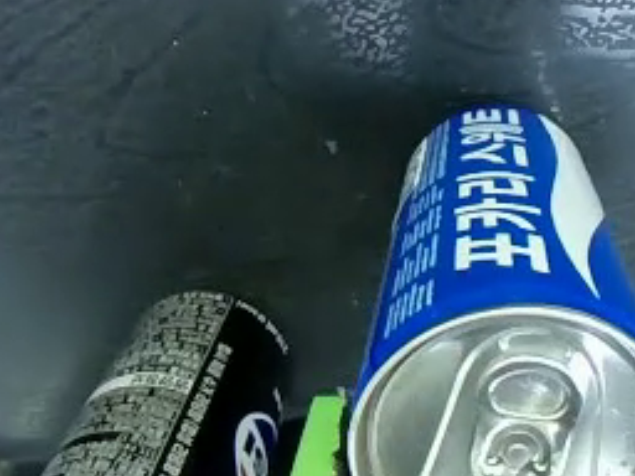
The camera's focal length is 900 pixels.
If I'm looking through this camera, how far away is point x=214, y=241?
~28.2 centimeters.
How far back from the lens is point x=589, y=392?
~13.6 centimeters.
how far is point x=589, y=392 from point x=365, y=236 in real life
~14.2 centimeters.
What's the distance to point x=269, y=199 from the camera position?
~27.4 centimeters.
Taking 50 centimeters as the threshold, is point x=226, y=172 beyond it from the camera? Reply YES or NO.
NO.
